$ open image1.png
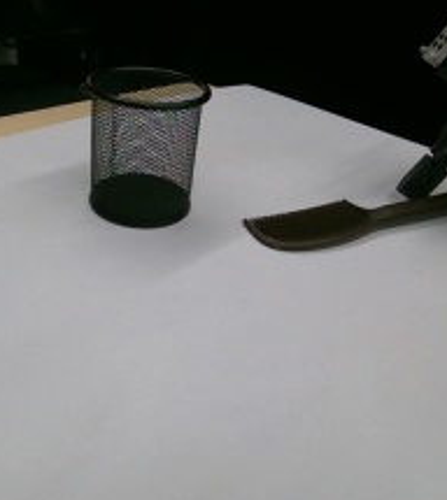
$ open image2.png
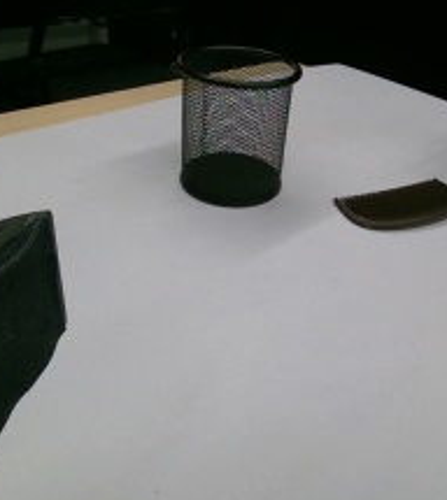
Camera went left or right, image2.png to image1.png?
right
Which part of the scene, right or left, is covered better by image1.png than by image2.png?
right
